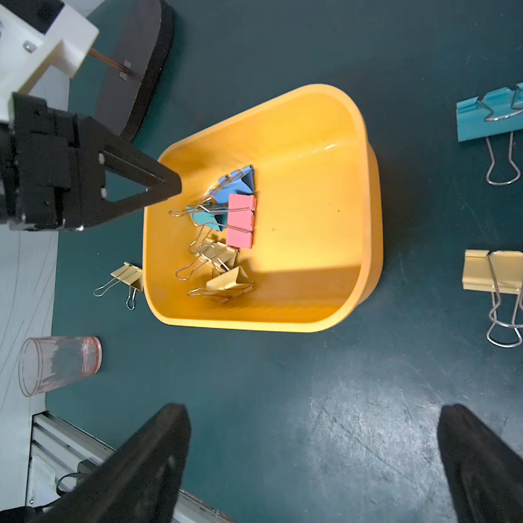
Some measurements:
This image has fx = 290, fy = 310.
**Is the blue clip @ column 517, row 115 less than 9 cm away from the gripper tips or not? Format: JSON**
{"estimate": false}

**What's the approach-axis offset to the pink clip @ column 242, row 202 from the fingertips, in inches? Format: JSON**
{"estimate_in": 9.2}

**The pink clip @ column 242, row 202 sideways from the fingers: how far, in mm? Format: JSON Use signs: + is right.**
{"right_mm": -69}

